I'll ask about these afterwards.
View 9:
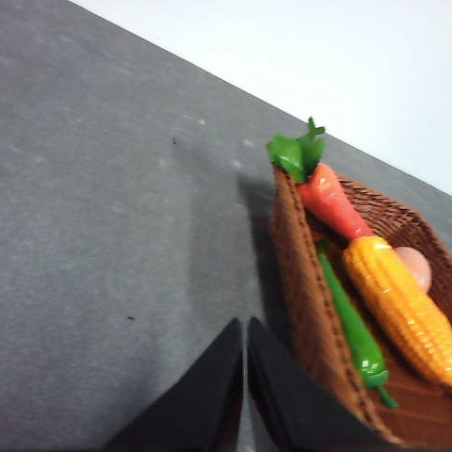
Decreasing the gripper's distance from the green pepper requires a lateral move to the right.
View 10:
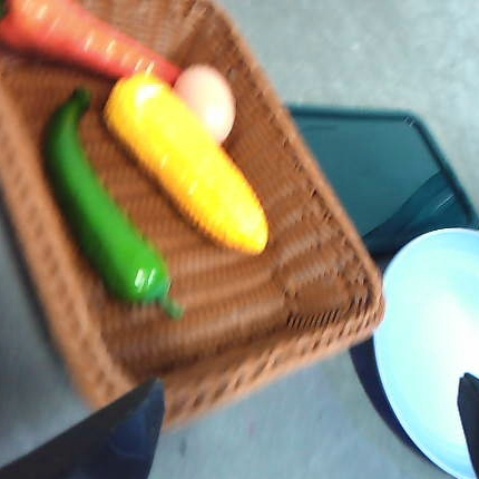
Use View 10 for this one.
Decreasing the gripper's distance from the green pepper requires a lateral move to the left.
